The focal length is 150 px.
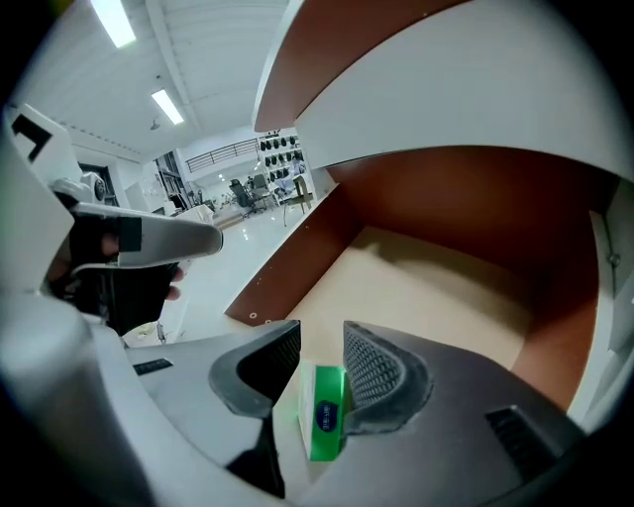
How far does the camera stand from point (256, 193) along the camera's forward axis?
3721 mm

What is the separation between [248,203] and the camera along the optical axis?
372.7cm

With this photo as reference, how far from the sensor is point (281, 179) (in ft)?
5.71

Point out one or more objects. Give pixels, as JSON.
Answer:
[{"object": "open brown wooden drawer", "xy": [426, 281]}, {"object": "small green-and-white box", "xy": [324, 411]}]

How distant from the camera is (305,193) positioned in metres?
1.80

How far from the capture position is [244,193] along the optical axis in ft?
11.82
